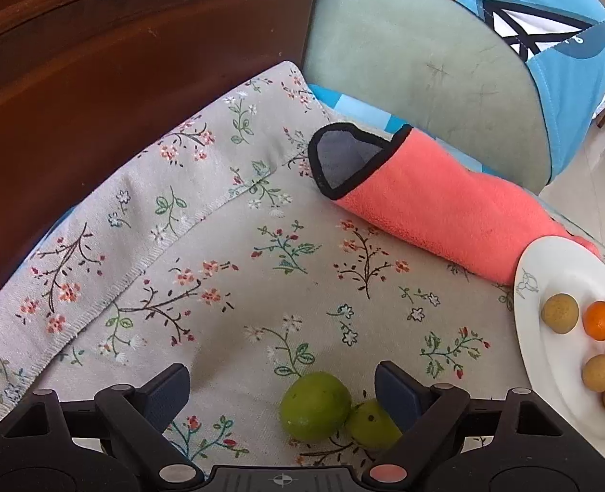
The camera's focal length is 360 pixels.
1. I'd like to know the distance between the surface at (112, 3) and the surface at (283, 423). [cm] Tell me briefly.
22.2 centimetres
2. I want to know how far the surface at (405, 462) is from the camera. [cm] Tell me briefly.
6.1 centimetres, roughly.
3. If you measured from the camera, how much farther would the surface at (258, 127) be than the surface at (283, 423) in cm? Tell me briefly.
Something like 13.1 centimetres.
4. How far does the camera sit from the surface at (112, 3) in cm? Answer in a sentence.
The camera is 13.4 centimetres from the surface at (112, 3).
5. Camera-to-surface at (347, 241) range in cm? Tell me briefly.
Depth: 23.6 centimetres.
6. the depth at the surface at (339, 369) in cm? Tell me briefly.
Estimated at 17.9 centimetres.
